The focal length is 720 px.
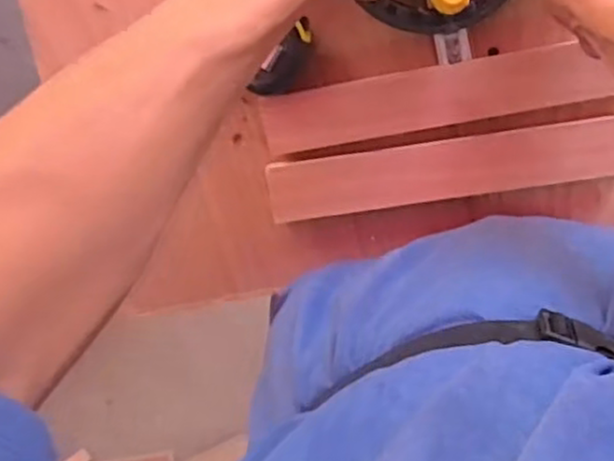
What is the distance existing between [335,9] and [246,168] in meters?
0.14

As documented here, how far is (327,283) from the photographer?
1.705 feet

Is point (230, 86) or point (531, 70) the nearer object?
point (230, 86)

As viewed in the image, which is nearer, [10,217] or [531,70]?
[10,217]

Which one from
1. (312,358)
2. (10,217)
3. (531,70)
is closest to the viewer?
(10,217)

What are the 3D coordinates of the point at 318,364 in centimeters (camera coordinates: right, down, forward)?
(0.9, 7.7, 43.9)

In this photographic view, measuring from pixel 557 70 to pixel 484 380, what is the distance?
0.27 metres

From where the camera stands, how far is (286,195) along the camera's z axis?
1.811 ft

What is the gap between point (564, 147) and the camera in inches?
20.04

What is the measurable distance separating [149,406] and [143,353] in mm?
108

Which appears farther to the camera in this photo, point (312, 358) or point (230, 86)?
point (312, 358)

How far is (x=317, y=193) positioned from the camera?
54.9 cm

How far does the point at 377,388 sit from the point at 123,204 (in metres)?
0.14

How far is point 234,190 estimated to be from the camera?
575 mm

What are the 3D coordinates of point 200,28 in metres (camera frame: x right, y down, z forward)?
(-0.048, -0.095, 0.346)

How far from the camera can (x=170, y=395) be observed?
1.60 m

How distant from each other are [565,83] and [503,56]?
0.05 m

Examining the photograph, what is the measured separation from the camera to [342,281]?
507 millimetres

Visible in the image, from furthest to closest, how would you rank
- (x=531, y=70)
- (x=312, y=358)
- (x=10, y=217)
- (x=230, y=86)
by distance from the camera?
(x=531, y=70), (x=312, y=358), (x=230, y=86), (x=10, y=217)

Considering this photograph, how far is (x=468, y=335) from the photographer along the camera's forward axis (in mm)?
389

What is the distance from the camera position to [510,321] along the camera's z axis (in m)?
0.39

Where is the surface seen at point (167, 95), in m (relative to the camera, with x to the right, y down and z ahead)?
(-0.057, -0.058, 0.322)

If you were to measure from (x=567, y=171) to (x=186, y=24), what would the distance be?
0.30m
